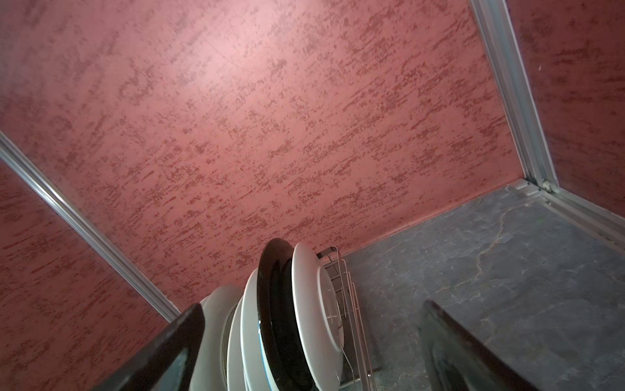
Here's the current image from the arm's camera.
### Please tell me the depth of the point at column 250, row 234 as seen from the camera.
Roughly 66.5 cm.

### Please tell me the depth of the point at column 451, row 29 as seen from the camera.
Roughly 41.2 cm.

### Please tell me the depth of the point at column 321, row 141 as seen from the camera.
Roughly 52.2 cm.

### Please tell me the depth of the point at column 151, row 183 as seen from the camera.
Roughly 64.6 cm.

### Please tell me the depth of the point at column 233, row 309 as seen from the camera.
Roughly 37.7 cm.

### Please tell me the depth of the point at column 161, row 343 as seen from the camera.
Roughly 7.3 cm.

